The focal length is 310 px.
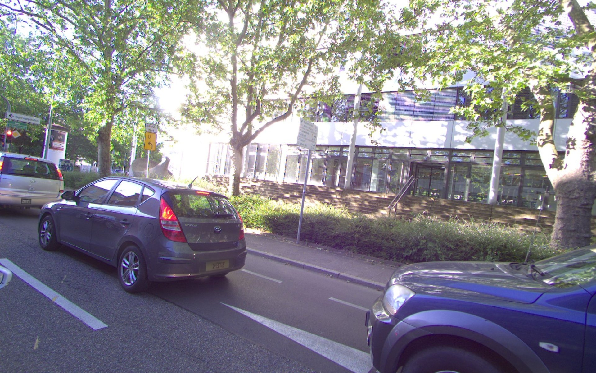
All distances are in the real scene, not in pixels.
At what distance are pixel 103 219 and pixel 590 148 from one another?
9.45 metres

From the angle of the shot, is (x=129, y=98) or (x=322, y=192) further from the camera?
(x=129, y=98)

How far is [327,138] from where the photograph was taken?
23.6 m

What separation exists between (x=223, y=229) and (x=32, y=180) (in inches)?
276

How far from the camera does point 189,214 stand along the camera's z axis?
4147mm

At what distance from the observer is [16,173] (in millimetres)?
7958

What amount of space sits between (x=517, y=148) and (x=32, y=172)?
72.1ft

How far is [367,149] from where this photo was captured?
27015mm

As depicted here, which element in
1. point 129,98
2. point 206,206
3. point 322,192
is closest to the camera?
point 206,206

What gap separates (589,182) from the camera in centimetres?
652

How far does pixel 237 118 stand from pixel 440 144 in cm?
1367

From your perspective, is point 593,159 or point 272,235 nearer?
point 593,159

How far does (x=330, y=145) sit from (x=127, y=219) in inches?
810

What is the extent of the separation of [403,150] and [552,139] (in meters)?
18.1

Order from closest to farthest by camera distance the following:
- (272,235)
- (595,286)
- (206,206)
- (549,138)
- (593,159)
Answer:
1. (595,286)
2. (206,206)
3. (593,159)
4. (549,138)
5. (272,235)

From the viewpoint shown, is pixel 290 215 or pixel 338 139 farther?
pixel 338 139

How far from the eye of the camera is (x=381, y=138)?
844 inches

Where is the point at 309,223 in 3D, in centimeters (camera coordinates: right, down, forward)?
(33, 84, 958)

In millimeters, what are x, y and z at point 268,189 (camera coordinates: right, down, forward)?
(-1998, -347, 20030)

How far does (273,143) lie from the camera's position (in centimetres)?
2633

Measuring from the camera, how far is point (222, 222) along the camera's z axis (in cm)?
450

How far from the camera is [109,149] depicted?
17253 millimetres

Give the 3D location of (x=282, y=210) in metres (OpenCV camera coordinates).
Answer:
(-0.59, 0.53, 10.42)
